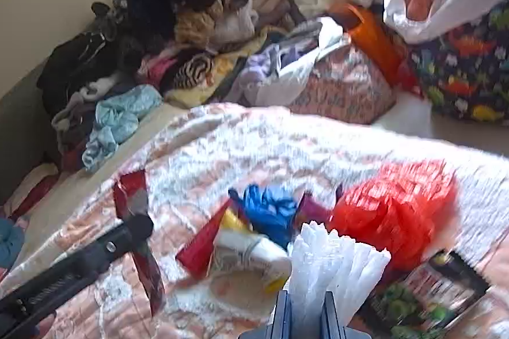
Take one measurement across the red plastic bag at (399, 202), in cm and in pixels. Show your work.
Actual span ≈ 5.2 cm
Edge pixels: (365, 180), (434, 225)
Span in pixels = √((434 - 365)² + (225 - 180)²) = 82 px
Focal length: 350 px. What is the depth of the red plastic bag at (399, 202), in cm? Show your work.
Depth = focal length · actual span / span in pixels = 350 · 5.2 / 82 = 22.2 cm
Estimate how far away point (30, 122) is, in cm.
160.0
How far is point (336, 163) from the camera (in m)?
0.374
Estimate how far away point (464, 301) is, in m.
0.197
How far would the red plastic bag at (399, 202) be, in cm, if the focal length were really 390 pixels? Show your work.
Depth = focal length · actual span / span in pixels = 390 · 5.2 / 82 = 24.7 cm
